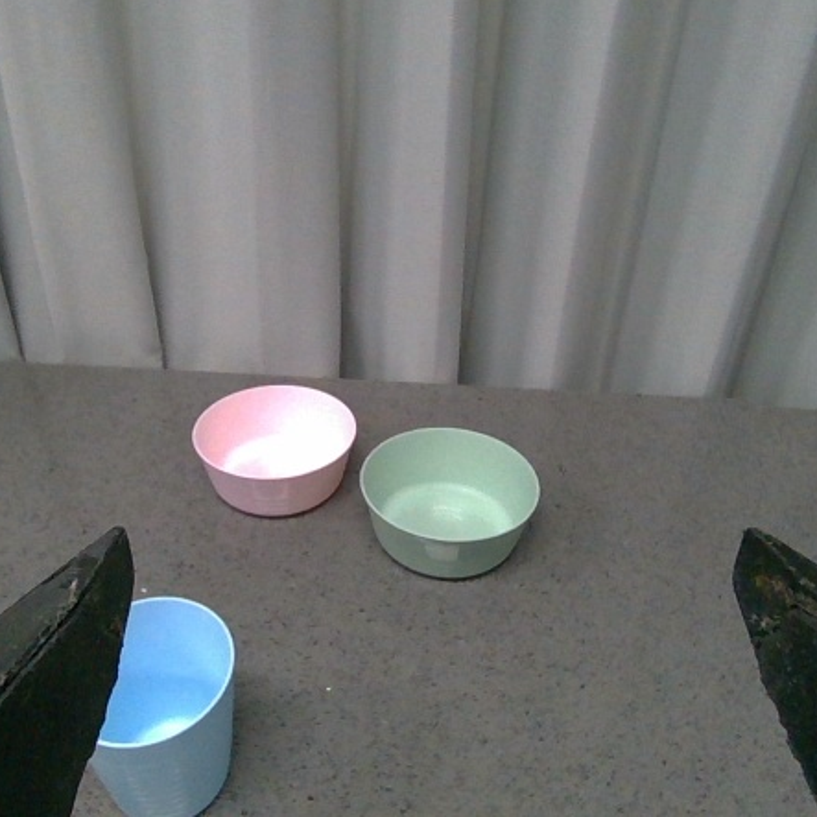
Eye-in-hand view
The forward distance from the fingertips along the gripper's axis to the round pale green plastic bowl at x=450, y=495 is 34.9 cm.
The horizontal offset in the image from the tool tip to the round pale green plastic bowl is 5.8 cm right.
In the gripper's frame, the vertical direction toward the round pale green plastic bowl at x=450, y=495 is down.
